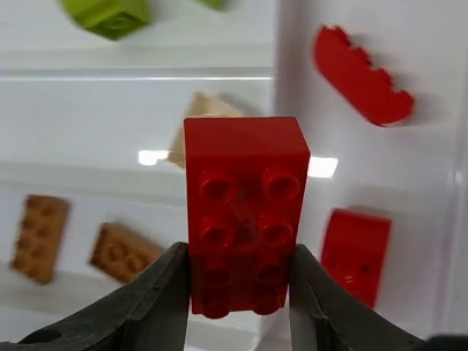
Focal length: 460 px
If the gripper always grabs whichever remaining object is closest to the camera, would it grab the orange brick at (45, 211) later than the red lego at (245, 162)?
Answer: yes
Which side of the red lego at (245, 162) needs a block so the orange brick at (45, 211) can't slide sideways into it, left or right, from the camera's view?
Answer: left
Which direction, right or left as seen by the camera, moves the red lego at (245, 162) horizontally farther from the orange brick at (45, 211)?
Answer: right
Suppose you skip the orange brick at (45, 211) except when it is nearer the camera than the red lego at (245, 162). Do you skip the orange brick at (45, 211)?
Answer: yes
